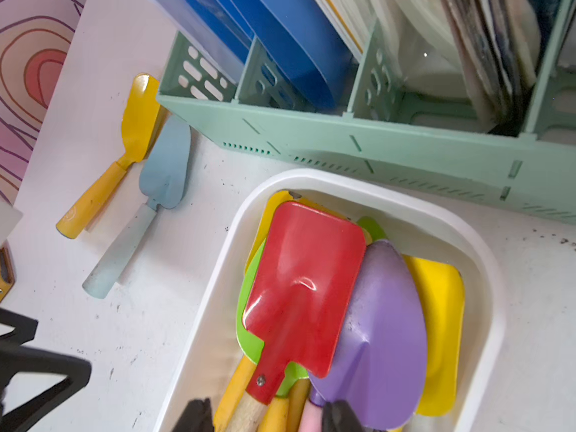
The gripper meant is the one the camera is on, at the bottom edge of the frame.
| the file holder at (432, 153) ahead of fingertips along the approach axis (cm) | 11.4 |
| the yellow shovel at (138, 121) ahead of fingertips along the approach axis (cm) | 33.7 |
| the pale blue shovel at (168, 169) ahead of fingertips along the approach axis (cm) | 28.9 |
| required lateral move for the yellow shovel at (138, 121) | left |
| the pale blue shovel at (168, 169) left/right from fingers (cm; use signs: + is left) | 11.7 |
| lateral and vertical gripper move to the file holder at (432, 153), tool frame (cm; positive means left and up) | (-8.3, 4.2) |
